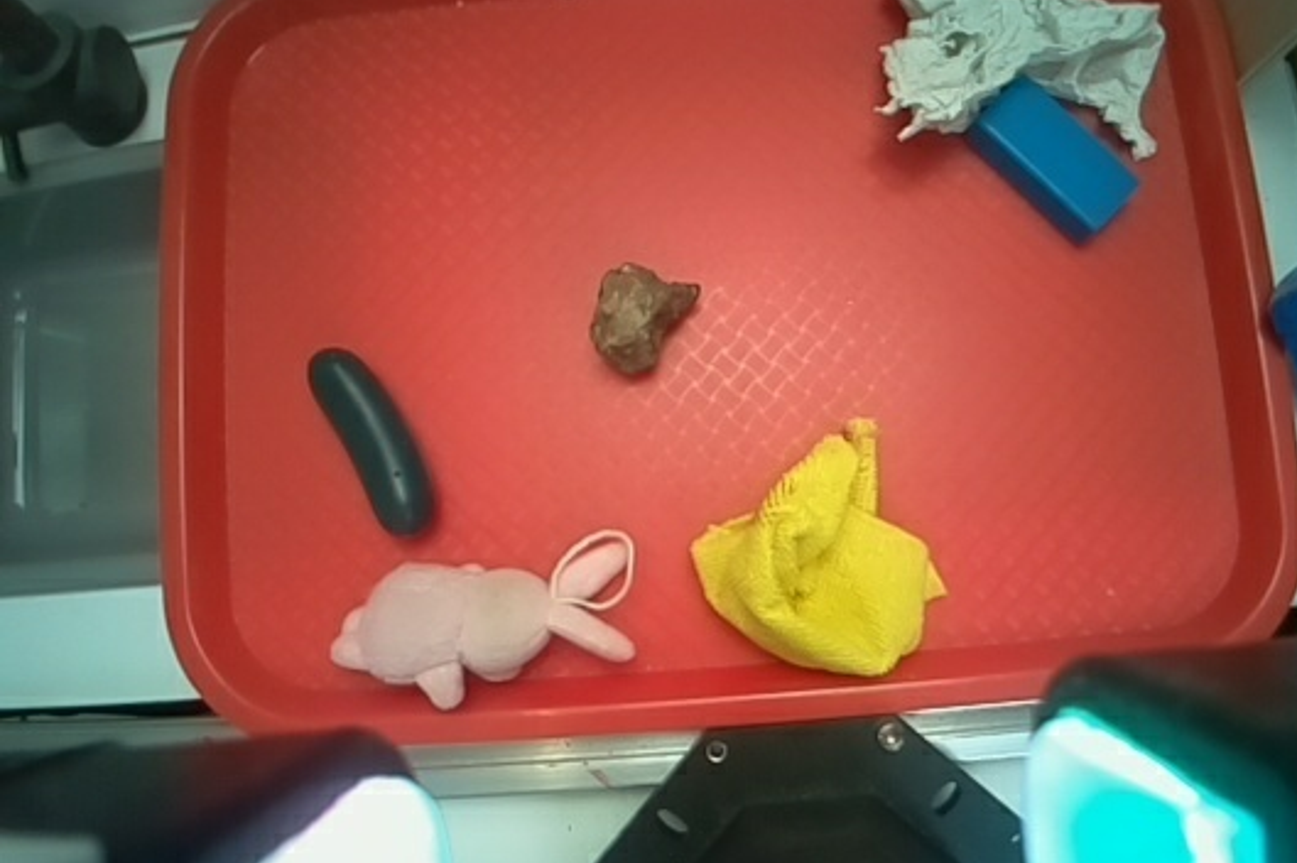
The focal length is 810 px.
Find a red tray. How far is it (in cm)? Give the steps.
Location: (442, 160)
Edge pixels: (164, 357), (1270, 286)
Size in pixels = sqrt((1270 - 164)^2 + (357 - 286)^2) = 1108 px
True size: about 42.7 cm
Depth = focal length * true size / size in pixels = 810 * 42.7 / 1108 = 31.2 cm
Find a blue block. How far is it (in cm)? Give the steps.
Location: (1053, 155)
Edge pixels: (992, 101), (1114, 218)
Size in pixels = sqrt((1114 - 992)^2 + (218 - 101)^2) = 169 px
True size: about 6.6 cm
Depth = focal length * true size / size in pixels = 810 * 6.6 / 169 = 31.6 cm
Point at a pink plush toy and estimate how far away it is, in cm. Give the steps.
Location: (471, 616)
Edge pixels: (330, 653), (613, 605)
Size in pixels = sqrt((613 - 330)^2 + (653 - 605)^2) = 287 px
True size: about 10.5 cm
Depth = focal length * true size / size in pixels = 810 * 10.5 / 287 = 29.6 cm
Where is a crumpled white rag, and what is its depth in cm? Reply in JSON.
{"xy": [1016, 38], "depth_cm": 30.4}
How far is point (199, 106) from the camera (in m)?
0.310
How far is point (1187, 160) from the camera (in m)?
0.321
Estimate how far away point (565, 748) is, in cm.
29.7
